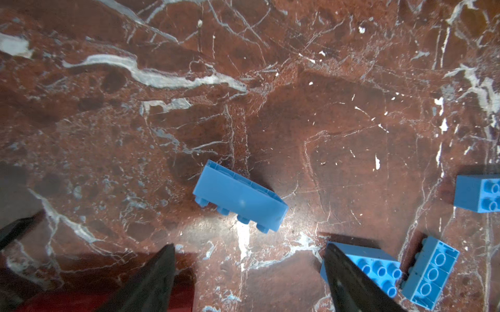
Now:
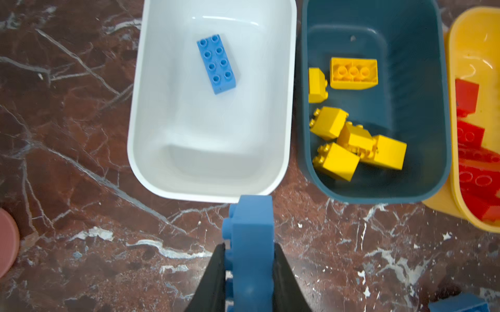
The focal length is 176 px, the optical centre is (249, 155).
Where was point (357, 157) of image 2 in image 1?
out of view
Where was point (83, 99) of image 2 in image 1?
out of view
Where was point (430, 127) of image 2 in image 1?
out of view
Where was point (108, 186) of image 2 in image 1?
out of view
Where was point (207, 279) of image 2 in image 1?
on the gripper
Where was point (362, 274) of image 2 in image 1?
[441, 101]
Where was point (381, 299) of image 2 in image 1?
[460, 134]
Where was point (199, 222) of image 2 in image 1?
[200, 22]
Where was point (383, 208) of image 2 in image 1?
[473, 5]
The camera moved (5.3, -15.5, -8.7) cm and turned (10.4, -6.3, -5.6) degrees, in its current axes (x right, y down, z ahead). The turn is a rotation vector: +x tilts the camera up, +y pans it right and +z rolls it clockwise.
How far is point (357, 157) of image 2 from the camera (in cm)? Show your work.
Match in image 1: out of view, so can't triangulate
Estimated depth ≈ 21.9 cm
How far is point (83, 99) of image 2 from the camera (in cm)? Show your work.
Match in image 1: out of view, so can't triangulate
Estimated depth ≈ 23.9 cm
